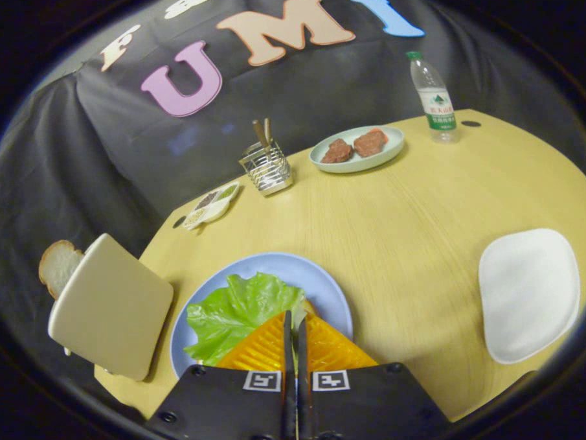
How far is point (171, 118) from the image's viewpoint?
615mm

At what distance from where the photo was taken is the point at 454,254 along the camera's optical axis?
16.7 cm

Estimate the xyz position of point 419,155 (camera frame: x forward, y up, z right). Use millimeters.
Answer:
(336, 144, 239)

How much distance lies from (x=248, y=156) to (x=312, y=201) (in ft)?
0.550

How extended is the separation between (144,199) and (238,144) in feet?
1.699

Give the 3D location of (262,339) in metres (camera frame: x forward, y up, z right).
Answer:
(0.101, -0.077, -0.018)

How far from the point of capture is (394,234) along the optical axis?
0.746 feet

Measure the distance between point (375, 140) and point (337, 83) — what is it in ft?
1.093

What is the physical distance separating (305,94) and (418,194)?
1.798ft

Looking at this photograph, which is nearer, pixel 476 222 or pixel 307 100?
pixel 476 222

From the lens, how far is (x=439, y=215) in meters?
0.216

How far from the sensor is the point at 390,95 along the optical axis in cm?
54.2

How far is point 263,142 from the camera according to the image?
0.367 m

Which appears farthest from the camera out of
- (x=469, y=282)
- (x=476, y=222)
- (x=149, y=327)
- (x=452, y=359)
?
(x=149, y=327)

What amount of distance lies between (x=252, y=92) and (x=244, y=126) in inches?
5.62

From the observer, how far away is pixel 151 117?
0.598 metres

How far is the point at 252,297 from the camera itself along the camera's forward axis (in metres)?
0.182

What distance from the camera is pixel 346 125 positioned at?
64.1 cm

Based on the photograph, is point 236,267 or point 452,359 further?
point 236,267

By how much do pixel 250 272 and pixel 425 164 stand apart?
0.344 meters

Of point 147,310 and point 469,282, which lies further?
point 147,310

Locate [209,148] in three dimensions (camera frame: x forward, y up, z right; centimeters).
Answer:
(69.8, 30.5, -30.6)

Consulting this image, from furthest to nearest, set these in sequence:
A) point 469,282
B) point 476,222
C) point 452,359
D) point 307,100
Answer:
1. point 307,100
2. point 476,222
3. point 469,282
4. point 452,359
